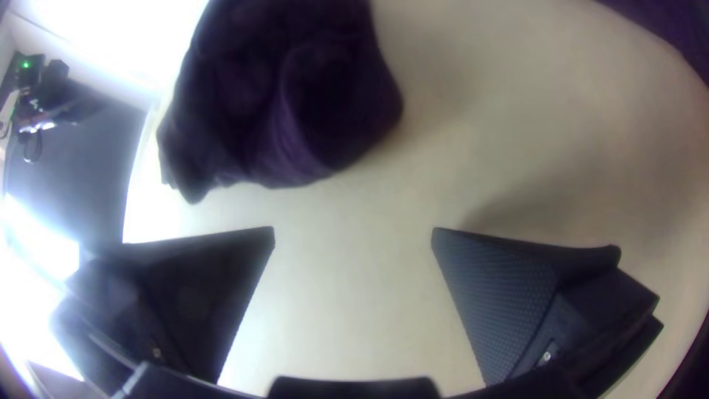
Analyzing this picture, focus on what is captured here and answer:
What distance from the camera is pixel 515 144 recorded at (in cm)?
11.1

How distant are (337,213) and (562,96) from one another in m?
0.153

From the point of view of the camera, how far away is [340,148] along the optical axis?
0.412ft

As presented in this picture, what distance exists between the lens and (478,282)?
7.0cm

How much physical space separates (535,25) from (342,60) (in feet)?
0.437

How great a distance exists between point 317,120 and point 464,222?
0.090m

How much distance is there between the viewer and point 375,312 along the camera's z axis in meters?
0.127

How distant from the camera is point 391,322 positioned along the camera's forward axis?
120mm

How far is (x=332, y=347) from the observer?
0.436 ft

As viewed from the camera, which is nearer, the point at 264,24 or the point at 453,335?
the point at 453,335

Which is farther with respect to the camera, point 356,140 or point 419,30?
point 419,30

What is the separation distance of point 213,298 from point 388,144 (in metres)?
0.123

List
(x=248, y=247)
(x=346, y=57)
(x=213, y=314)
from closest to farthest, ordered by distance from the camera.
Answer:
(x=213, y=314) < (x=248, y=247) < (x=346, y=57)

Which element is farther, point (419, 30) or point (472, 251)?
point (419, 30)

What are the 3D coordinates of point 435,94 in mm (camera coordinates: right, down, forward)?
(48, -45, 142)

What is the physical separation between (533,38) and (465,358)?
18.8 cm

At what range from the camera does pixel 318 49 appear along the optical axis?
0.145 meters

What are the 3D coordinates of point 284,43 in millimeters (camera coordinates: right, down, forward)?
(-49, -87, 157)

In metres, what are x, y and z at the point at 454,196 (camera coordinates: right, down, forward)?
(0.051, 0.014, 0.123)

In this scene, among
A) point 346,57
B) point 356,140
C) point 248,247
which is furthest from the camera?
point 346,57

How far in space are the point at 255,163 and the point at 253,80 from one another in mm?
60

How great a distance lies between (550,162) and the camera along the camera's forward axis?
0.099 m

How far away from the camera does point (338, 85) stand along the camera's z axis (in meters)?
0.144
